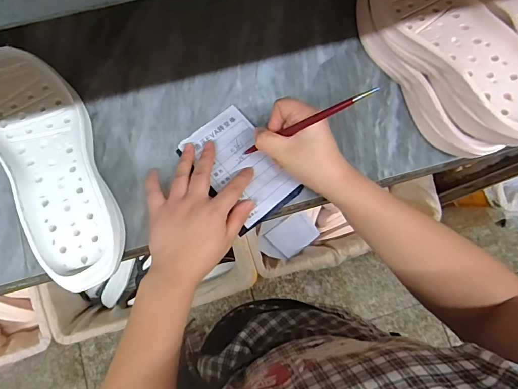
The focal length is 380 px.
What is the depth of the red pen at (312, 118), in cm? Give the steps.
Edges: (245, 152), (379, 90)
Physical span parallel to the image plane ≈ 14.9 cm
Apparent span = √((379 - 245)² + (152 - 90)²) = 148 px
Distance from the camera = focal length × physical span / apparent span = 380 × 14.9 / 148 = 38.3 cm
